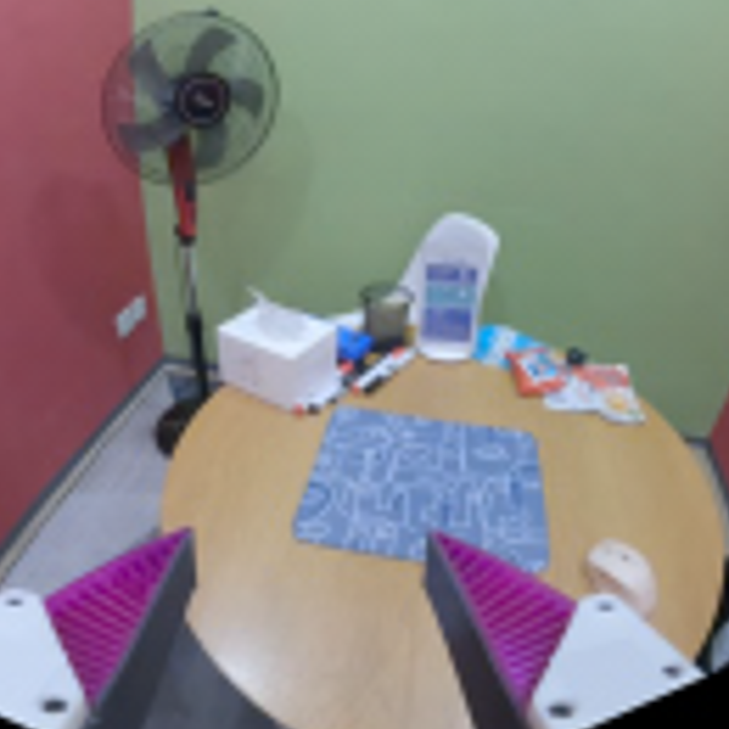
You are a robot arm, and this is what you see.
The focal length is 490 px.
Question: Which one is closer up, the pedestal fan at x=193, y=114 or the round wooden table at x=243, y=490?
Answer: The round wooden table.

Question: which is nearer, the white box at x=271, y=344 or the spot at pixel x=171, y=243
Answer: The white box at x=271, y=344.

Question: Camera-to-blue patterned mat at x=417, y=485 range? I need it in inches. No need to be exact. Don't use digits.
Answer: Twenty-four inches.

